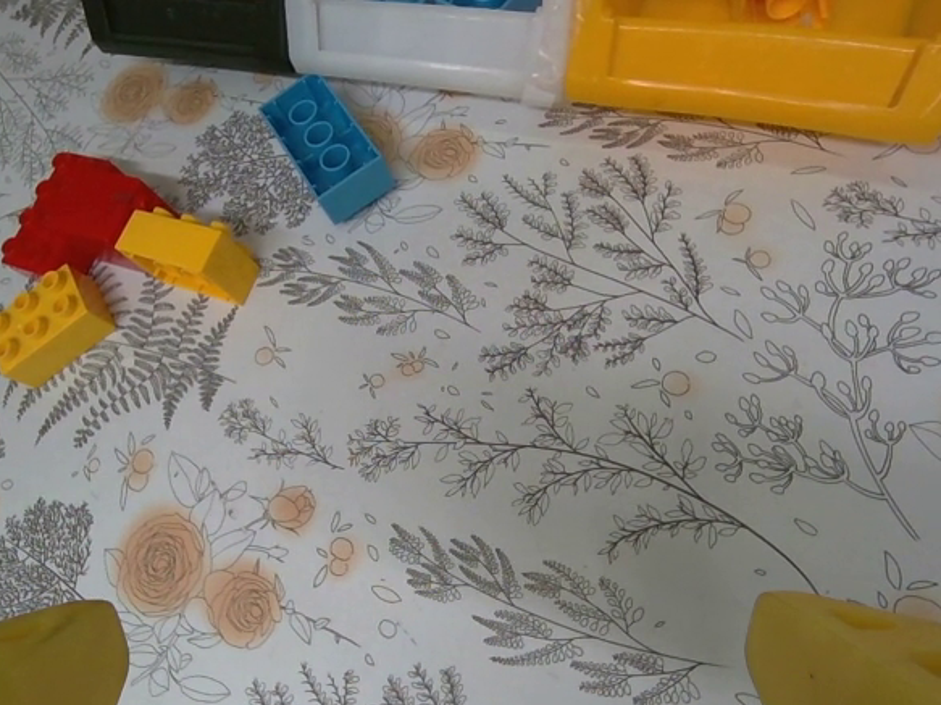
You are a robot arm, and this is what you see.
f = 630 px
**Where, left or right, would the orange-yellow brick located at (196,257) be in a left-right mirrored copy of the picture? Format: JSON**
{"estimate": "right"}

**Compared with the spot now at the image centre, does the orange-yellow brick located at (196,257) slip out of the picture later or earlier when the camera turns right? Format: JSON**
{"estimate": "earlier"}

